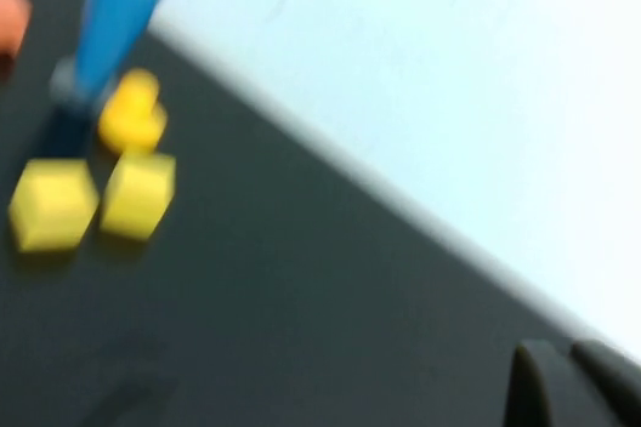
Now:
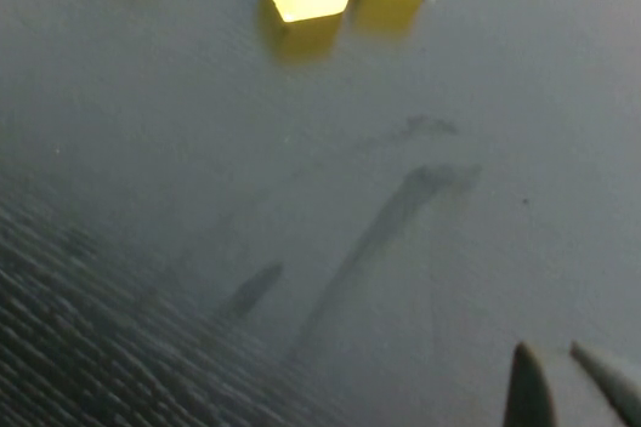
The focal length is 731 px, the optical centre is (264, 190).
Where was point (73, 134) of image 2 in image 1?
out of view
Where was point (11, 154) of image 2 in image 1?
out of view
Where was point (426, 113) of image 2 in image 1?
[136, 335]
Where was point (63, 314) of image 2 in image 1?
out of view
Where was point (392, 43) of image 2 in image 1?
[115, 272]
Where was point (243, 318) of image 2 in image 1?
out of view
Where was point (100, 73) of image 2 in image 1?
out of view
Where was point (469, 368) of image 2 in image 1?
out of view
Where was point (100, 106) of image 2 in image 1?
out of view
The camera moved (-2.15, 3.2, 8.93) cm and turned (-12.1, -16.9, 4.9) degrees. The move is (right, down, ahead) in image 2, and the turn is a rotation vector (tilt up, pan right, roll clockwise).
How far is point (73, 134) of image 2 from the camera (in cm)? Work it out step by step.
Same point in image 1: out of view, so can't triangulate
Depth ≈ 32.2 cm
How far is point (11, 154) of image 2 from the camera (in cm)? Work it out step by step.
Same point in image 1: out of view, so can't triangulate
Depth ≈ 31.0 cm
